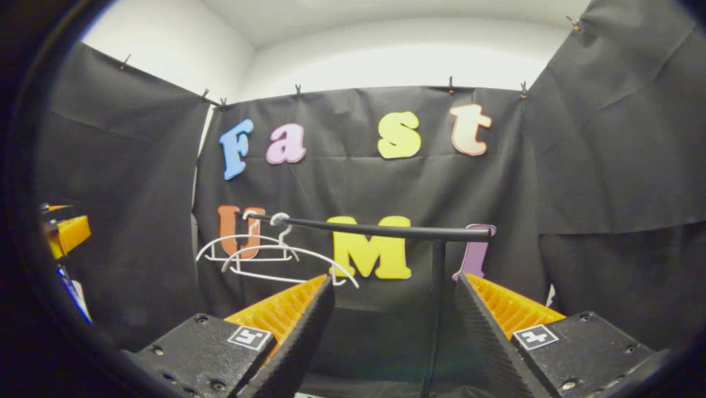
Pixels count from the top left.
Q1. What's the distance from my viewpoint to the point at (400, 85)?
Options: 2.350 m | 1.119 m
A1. 1.119 m

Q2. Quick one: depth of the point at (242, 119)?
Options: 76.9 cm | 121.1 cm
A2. 121.1 cm

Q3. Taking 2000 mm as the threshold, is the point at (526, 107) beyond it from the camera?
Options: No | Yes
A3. No

